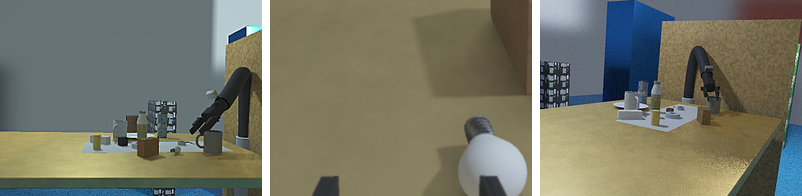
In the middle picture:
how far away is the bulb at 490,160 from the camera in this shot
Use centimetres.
The camera is 25.1cm from the bulb at 490,160.

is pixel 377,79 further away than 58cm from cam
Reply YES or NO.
NO.

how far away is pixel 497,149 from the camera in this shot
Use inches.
It's about 10.0in away.

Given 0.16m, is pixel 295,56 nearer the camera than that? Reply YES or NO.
NO.

